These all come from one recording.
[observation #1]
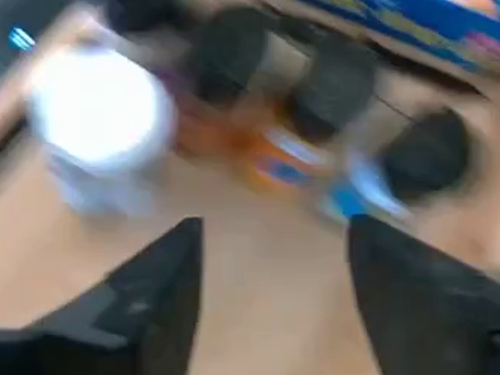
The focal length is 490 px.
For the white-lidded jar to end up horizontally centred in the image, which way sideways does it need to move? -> right
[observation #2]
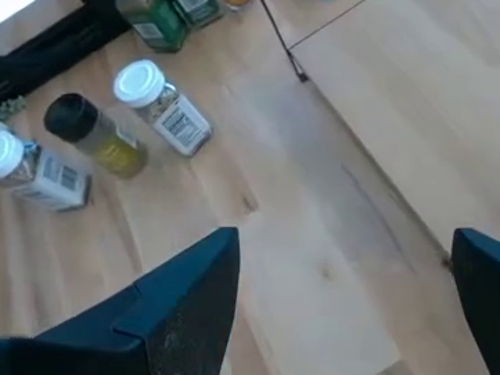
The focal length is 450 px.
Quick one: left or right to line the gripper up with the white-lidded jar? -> left
